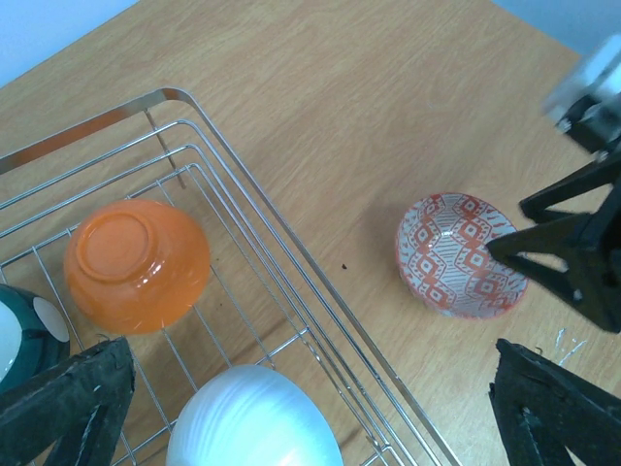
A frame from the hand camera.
Measured in 3D, the distance from the spot at [166, 411] to the spot at [343, 120] is 34cm.
Of the spot at [416, 195] and the spot at [164, 209], the more distant from the viewpoint is the spot at [416, 195].
For the spot at [166, 411] versus the spot at [343, 120], closer to the camera is the spot at [166, 411].
